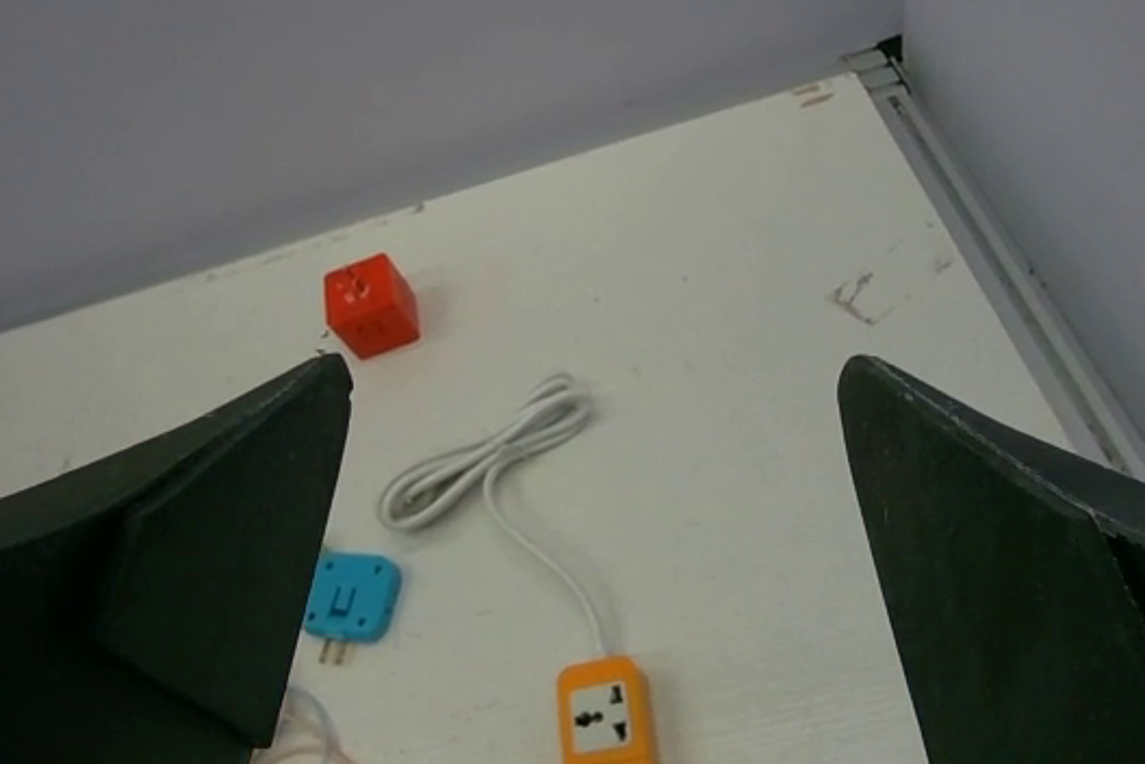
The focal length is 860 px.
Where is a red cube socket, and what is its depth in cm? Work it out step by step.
Location: (369, 307)
Edge pixels: (355, 263), (386, 351)
Span in pixels = sqrt((386 - 355)^2 + (351 - 263)^2) = 93 px
Real span ≈ 8.0 cm
Distance from the camera = focal length * real span / span in pixels = 860 * 8.0 / 93 = 74.0 cm
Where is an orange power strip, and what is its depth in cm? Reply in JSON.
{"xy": [606, 721], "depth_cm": 48.0}
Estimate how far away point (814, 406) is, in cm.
60.3
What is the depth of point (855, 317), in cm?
63.9
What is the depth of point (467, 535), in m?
0.611
